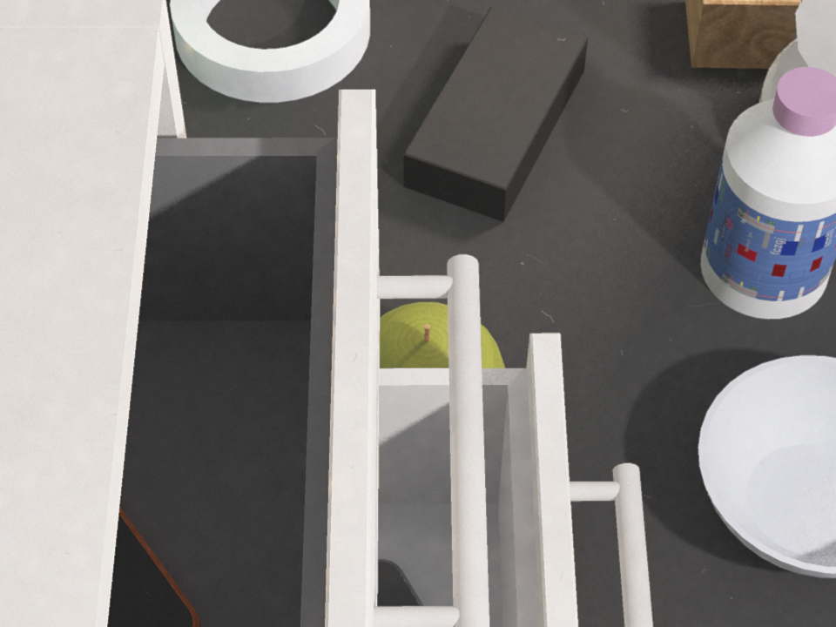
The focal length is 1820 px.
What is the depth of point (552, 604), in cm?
65.3
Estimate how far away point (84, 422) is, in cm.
50.6
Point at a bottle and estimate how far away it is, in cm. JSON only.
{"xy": [777, 201], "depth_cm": 82.6}
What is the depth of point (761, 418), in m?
0.845
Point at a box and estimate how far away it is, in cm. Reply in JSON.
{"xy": [495, 113], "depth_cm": 93.8}
